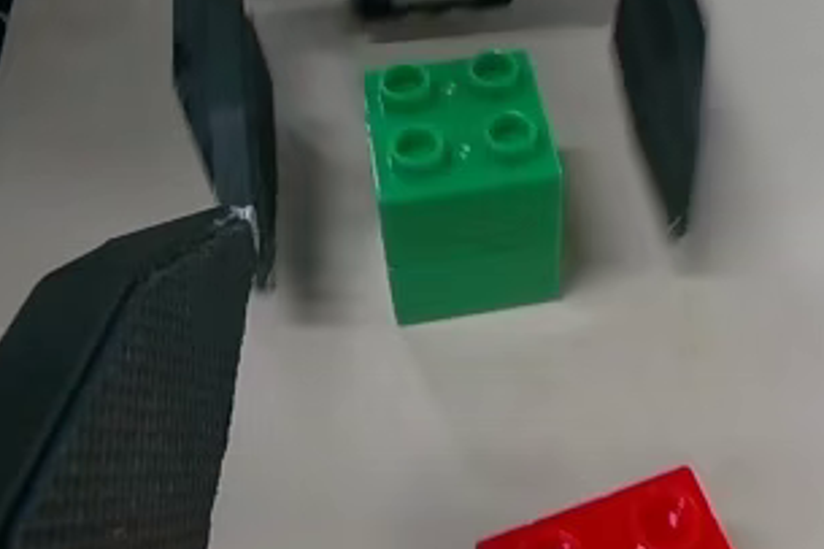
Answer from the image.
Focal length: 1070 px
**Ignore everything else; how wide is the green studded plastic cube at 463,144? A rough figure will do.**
3 cm.

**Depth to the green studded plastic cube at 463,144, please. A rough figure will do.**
18 cm.

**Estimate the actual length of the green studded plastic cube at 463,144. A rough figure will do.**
5 cm.

